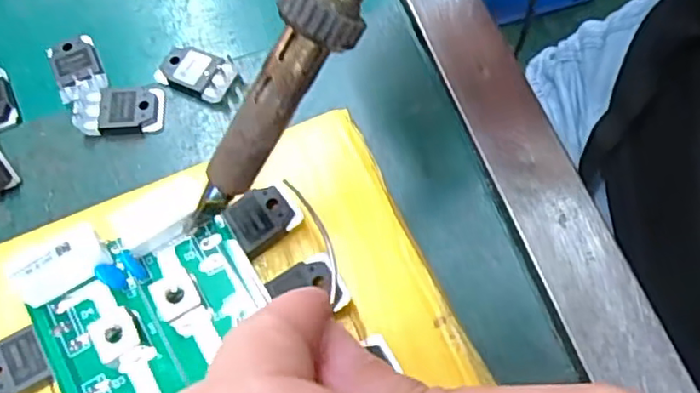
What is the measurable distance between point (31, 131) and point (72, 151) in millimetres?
17

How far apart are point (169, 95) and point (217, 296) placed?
0.275 feet

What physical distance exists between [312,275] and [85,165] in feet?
0.302

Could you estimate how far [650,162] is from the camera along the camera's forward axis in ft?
1.022

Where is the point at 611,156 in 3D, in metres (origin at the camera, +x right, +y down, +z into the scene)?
(0.138, -0.021, 0.333)

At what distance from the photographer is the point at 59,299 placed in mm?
159

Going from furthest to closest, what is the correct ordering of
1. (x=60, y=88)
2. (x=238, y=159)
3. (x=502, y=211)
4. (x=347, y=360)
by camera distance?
1. (x=60, y=88)
2. (x=502, y=211)
3. (x=238, y=159)
4. (x=347, y=360)

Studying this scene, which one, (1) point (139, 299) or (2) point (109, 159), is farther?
(2) point (109, 159)

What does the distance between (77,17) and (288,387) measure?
195 millimetres

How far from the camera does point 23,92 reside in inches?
8.55

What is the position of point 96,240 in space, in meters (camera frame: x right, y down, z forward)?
(-0.064, 0.011, 0.159)

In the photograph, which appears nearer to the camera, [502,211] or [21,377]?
[21,377]

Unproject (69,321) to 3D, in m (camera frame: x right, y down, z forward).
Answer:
(-0.070, 0.031, 0.158)

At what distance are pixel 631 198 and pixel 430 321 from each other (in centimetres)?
20.4

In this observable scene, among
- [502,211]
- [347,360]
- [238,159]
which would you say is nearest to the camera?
[347,360]

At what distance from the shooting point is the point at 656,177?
0.309 metres

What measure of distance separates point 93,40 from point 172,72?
1.41 inches

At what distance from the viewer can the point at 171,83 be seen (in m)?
0.211

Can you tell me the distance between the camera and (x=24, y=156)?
0.205 m

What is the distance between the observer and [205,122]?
209 millimetres

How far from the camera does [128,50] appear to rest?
22.3cm

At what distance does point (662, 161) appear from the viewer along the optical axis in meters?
0.304

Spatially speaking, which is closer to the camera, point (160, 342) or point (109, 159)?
point (160, 342)
